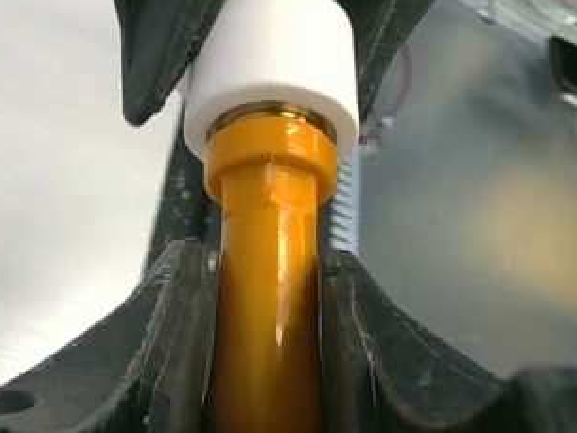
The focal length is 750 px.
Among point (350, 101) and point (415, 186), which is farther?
point (415, 186)

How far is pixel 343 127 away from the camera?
15.3 centimetres

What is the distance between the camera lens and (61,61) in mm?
529

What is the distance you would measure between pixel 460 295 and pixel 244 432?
1.776ft

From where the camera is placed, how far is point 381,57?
0.181 metres

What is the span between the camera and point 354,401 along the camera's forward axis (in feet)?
0.280

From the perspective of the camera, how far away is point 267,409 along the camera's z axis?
12.0 centimetres

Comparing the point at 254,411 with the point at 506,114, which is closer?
the point at 254,411

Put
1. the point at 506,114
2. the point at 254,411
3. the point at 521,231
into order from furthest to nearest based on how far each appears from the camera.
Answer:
the point at 506,114 → the point at 521,231 → the point at 254,411

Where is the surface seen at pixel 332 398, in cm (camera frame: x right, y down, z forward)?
(0.6, 2.6, 11.0)

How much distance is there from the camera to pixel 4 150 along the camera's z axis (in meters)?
0.474

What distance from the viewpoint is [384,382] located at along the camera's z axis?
3.16 inches

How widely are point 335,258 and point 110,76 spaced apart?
1.474ft

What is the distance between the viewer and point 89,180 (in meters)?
0.499

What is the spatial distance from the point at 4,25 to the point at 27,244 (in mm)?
168

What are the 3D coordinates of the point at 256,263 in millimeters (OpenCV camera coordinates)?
(-6, 8, 133)

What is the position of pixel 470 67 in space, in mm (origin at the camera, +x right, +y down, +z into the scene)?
(198, -164, 807)

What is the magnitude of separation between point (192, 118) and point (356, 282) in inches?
2.10

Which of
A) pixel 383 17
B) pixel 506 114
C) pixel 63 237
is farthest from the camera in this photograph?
pixel 506 114

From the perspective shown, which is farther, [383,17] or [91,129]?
[91,129]

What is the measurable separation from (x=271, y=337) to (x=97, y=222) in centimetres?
38.3

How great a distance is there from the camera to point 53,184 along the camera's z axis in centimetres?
48.3

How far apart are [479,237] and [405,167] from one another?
94 millimetres
